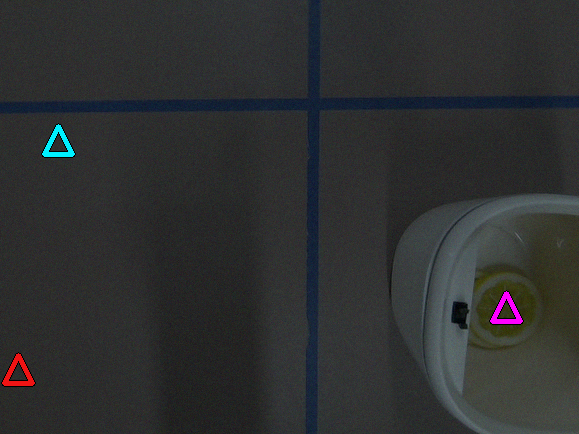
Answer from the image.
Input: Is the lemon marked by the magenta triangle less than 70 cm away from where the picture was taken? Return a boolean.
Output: true
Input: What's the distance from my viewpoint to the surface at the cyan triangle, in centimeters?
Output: 36.2 cm
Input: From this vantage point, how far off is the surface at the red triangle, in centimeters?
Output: 36.9 cm
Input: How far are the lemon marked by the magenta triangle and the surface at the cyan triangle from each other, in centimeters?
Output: 40.0 cm
